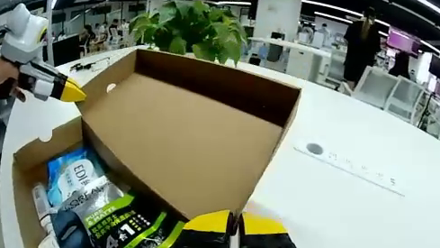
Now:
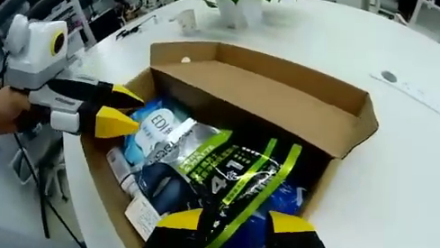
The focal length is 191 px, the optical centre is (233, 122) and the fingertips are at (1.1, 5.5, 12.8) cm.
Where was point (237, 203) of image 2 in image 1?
out of view
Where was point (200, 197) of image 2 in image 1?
out of view
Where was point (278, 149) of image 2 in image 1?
[166, 222]
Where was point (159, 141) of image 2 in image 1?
[76, 190]
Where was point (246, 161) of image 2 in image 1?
[138, 228]
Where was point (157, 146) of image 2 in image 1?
[73, 194]
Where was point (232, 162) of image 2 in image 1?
[126, 226]
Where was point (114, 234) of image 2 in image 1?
out of view
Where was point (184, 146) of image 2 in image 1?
[94, 201]
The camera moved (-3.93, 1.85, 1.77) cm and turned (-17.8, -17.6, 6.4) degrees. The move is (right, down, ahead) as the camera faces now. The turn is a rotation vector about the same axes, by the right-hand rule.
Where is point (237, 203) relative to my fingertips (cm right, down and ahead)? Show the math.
In image 1: out of view, so can't triangulate
Depth by eye ~ 13.2 cm
Right of the camera ~ 0.3 cm
Down from the camera ~ 6.0 cm
From the fingertips = (right, down, depth) - fingertips = (0.3, 6.0, 13.2) - (1.1, 5.5, 12.8) = (-0.8, 0.5, 0.4) cm
Would closing now pinch that exact spot? yes
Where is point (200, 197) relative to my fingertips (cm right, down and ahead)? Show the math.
In image 1: out of view, so can't triangulate
Depth by eye ~ 14.4 cm
Right of the camera ~ -2.7 cm
Down from the camera ~ 6.0 cm
From the fingertips = (right, down, depth) - fingertips = (-2.7, 6.0, 14.4) - (1.1, 5.5, 12.8) = (-3.8, 0.5, 1.6) cm
Would closing now pinch that exact spot? no
